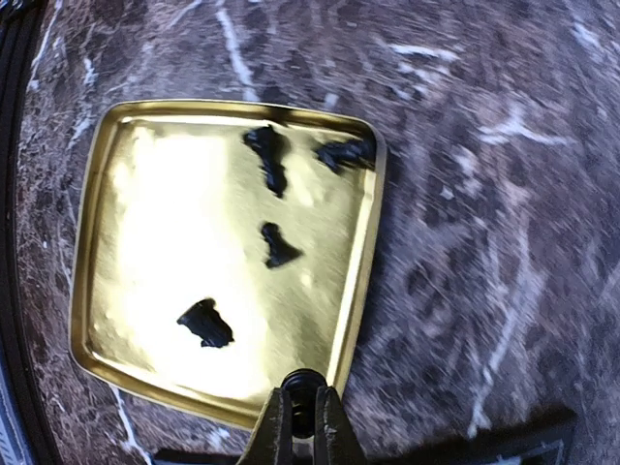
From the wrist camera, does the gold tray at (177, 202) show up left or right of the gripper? Left.
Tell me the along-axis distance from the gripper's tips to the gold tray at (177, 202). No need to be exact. ~11 cm.
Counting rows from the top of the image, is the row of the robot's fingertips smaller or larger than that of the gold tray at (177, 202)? Larger.
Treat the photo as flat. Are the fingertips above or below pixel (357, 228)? Below.
